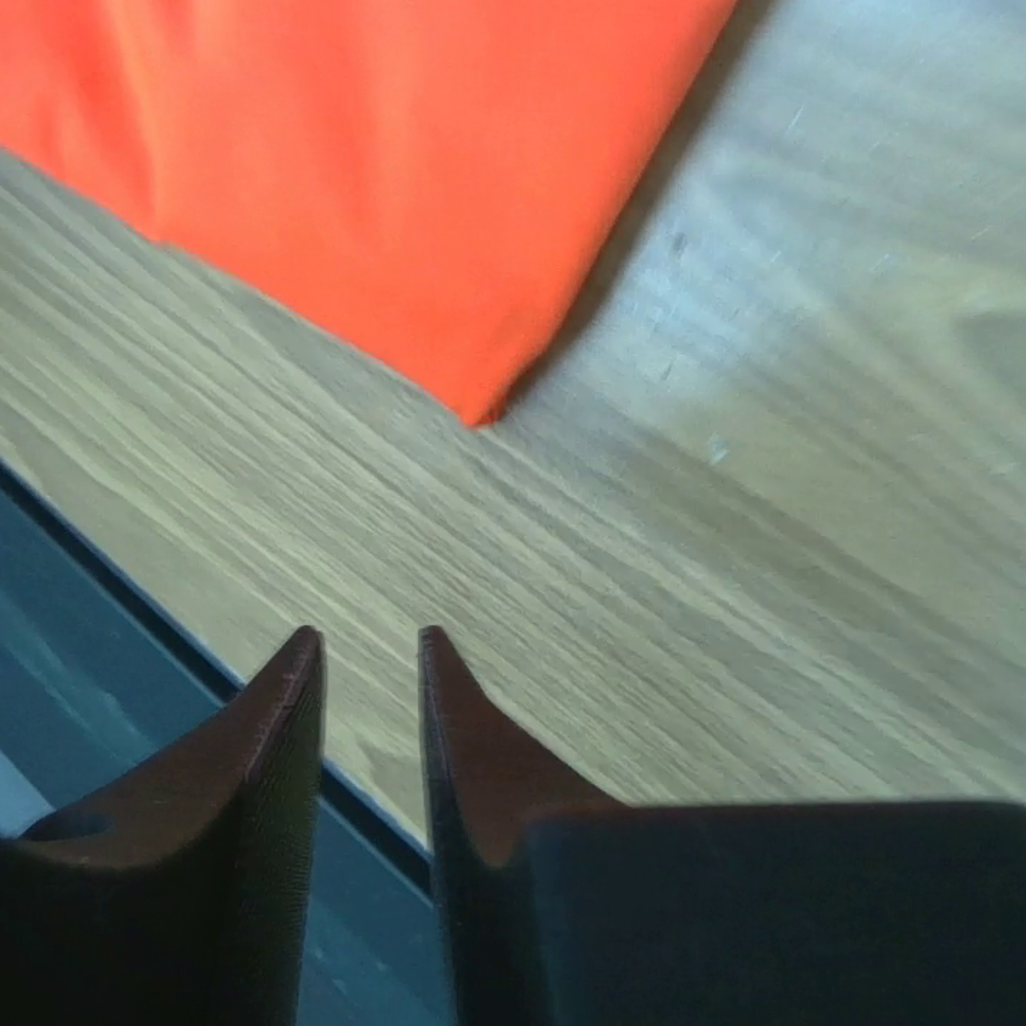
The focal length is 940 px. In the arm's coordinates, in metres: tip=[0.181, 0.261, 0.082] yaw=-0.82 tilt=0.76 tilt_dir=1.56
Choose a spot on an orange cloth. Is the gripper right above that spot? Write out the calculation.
Orange cloth: pixel (384, 149)
Spot straight below the gripper: (562, 523)
Error right in the picture ≈ -0.035 m
Error up in the picture ≈ 0.075 m
Picture right, in the arm's axes = (cos(yaw), sin(yaw)) = (cos(-0.82), sin(-0.82)) = (0.682, -0.731)
Picture up, in the arm's axes = (-sin(yaw), cos(yaw)) = (0.731, 0.682)
Move = error right · picture right + error up · picture up = -0.035 · (0.682, -0.731) + 0.075 · (0.731, 0.682) = (0.031, 0.077) m
Goal = tip + move = (0.181, 0.261) + (0.031, 0.077) = (0.212, 0.338) m
Length of the move = √(0.031² + 0.077²) = 0.083 m
Lined up (within 0.02 m)? 0.083 ≥ 0.02, so no
